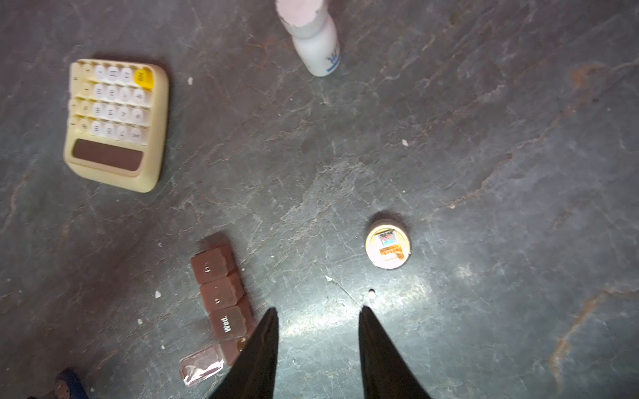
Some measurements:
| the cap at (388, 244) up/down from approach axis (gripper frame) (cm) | down by 3.6 |
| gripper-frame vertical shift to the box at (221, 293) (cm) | down by 9.9 |
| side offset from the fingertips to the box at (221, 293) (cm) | left by 9.3 |
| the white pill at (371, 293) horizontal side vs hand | right |
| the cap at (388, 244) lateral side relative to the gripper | right |
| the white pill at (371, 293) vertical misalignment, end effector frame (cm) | down by 8.7 |
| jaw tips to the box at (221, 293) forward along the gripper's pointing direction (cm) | 10.0 |
